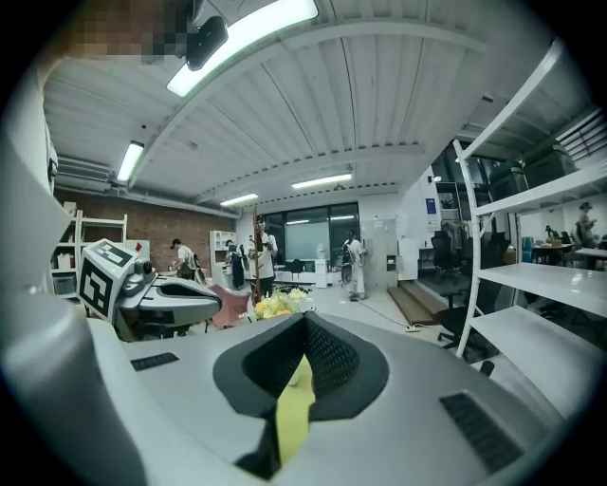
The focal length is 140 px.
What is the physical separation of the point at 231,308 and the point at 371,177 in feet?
13.102

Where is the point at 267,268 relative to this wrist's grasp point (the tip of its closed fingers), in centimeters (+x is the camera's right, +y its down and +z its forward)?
(-51.2, 30.8, 193.1)

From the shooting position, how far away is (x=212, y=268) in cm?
420.6

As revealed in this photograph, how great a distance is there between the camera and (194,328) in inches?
68.51

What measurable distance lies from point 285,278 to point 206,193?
11.633 feet

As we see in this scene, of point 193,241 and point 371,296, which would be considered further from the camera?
point 193,241

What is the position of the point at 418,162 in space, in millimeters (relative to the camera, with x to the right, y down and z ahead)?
(2282, -1599, 2164)

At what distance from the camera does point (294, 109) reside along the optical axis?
138.5 centimetres

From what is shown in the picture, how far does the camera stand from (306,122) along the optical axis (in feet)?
5.311

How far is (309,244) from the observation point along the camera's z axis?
4737 millimetres

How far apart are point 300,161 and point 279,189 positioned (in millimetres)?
1566

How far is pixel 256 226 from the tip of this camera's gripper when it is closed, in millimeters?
1594

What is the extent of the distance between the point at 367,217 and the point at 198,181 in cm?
449.7

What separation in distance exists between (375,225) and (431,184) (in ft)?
7.563

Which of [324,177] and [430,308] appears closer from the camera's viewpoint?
[430,308]

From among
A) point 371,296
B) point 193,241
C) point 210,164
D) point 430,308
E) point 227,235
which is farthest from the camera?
point 227,235

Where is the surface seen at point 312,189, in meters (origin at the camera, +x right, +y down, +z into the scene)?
(0.264, -1.592, 4.060)

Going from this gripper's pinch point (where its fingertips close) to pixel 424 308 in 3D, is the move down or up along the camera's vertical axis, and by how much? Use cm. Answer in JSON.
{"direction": "down", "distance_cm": 101.6}

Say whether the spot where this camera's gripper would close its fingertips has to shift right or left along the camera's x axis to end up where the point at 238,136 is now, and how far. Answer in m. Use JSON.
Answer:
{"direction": "left", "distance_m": 0.957}

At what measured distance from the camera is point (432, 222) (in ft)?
10.592

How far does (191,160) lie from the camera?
6.661 feet

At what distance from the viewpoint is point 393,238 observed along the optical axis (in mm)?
3317

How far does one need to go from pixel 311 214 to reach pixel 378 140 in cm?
309.6

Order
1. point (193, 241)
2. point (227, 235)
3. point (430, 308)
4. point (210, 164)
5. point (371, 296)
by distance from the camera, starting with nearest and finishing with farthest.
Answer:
point (430, 308), point (210, 164), point (371, 296), point (193, 241), point (227, 235)

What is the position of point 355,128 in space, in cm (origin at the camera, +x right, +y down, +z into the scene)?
(74.7, -166.3, 168.3)

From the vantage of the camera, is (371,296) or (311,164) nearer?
(311,164)

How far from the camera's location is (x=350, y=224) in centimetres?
429.8
